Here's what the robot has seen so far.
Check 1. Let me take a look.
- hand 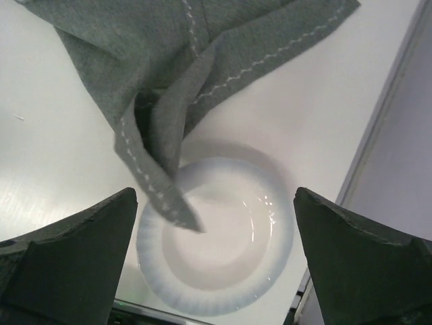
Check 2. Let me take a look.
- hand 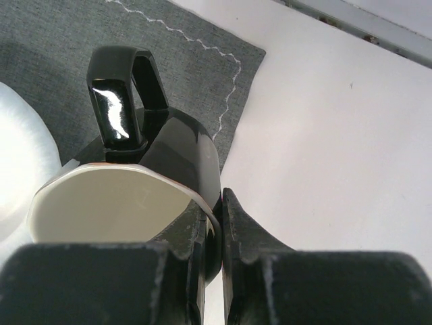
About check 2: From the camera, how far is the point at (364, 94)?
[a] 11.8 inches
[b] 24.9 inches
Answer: a
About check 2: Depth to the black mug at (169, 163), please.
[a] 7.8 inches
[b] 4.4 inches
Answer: b
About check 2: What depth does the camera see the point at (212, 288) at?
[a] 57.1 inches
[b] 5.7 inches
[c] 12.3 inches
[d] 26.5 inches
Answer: c
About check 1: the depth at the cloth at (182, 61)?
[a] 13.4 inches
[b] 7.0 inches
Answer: a
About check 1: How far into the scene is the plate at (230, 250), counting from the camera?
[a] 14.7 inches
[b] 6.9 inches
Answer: a
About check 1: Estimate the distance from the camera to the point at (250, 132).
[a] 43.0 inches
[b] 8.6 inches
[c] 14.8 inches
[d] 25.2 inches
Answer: c
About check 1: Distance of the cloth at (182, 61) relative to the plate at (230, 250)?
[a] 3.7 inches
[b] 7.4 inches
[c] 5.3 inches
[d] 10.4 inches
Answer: d
